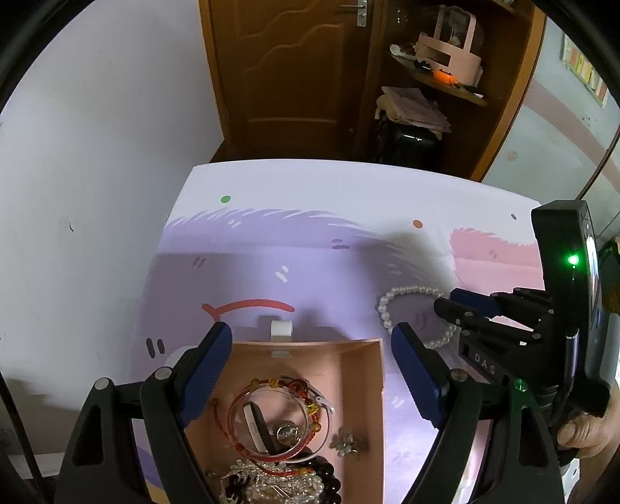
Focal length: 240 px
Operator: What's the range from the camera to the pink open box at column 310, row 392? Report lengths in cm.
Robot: roughly 15.3 cm
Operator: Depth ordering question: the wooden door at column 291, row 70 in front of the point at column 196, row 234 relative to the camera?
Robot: no
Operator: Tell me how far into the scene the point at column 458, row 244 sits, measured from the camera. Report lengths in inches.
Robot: roughly 9.6 in
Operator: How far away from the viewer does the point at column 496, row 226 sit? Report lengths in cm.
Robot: roughly 26.6 cm
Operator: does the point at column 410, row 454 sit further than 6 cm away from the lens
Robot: yes
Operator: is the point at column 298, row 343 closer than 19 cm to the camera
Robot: yes
